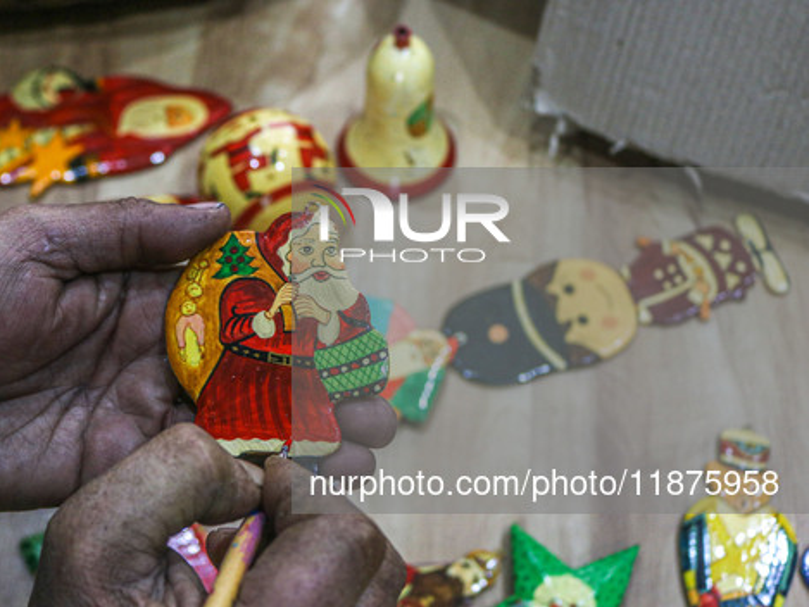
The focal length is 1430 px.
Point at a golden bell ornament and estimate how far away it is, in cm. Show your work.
Pixel: (397, 123)
Edge pixels: (394, 193), (402, 26)
Span in pixels = √((402 − 394)² + (193 − 26)²) = 167 px
Actual span ≈ 6.1 cm
Depth = focal length × actual span / span in pixels = 1430 × 6.1 / 167 = 52.2 cm
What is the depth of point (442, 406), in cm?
48.4
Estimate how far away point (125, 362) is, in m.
0.42
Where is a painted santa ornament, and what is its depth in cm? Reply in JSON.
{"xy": [81, 128], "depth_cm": 55.1}
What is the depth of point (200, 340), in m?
0.40
